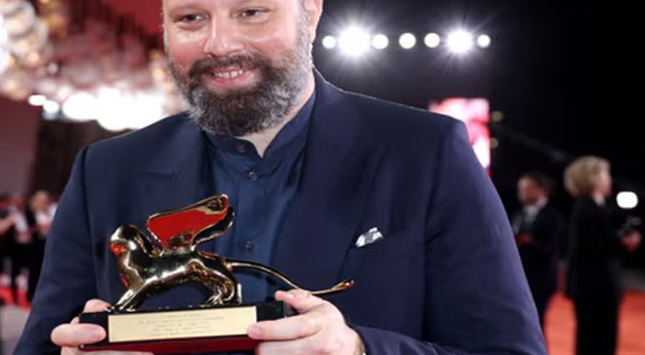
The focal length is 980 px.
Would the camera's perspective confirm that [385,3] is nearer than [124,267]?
No

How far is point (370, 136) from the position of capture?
5.24 ft

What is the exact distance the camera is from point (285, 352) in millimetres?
1161

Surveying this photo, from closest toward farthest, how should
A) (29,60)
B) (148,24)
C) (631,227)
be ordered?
(631,227)
(29,60)
(148,24)

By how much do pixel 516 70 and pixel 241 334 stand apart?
21756 millimetres

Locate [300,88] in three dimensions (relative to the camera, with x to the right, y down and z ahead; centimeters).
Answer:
(-3, -14, 155)

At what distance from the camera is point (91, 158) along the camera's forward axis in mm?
1670

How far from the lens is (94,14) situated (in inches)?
574

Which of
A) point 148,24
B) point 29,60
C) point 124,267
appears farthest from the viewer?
point 148,24

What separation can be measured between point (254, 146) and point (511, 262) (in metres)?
0.44

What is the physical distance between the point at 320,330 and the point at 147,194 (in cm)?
55

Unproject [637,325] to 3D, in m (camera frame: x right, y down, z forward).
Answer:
(3.54, 1.66, 11.31)

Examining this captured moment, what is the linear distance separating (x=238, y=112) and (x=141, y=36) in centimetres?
1693

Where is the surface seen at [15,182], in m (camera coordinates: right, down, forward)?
(-5.82, 0.10, 18.38)

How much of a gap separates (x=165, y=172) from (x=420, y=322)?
18.8 inches

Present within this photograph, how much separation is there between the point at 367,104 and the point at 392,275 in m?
0.34

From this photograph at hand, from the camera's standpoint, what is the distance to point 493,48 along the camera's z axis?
1673 cm

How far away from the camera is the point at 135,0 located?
15948 millimetres

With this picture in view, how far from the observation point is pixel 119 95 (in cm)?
1333

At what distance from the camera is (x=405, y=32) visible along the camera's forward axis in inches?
549

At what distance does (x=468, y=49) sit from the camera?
14434 millimetres

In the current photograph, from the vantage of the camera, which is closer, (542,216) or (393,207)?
(393,207)
